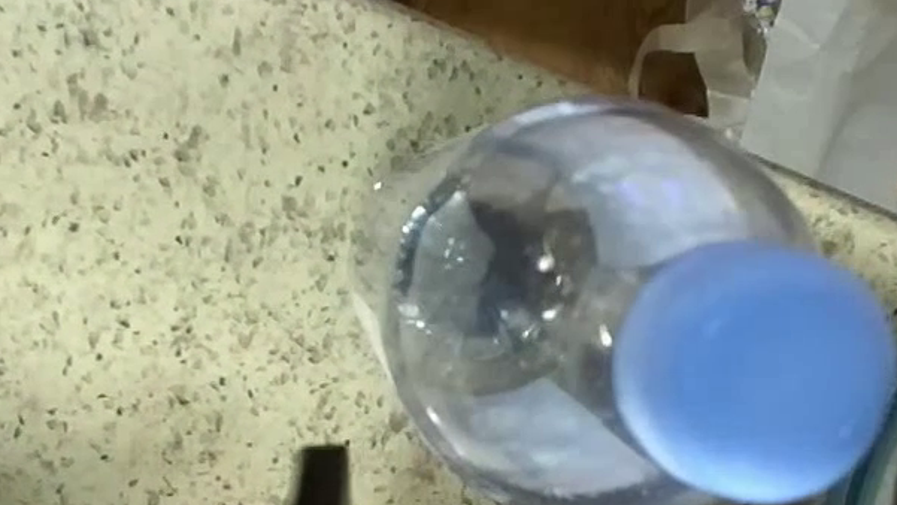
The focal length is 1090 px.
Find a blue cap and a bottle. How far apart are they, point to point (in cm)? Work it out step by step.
Blue cap: pixel (755, 350), depth ≈ 13.0 cm
Bottle: pixel (636, 354), depth ≈ 13.7 cm
Difference across the image ≈ 1.3 cm
Depth difference = 13.7 - 13.0 = 0.7 cm
Total distance = sqrt(difference across the image^2 + depth difference^2) = sqrt(1.3^2 + 0.7^2) = 1.5 cm
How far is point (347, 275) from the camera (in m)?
0.370
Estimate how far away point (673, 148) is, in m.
0.192
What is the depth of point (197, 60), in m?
0.353
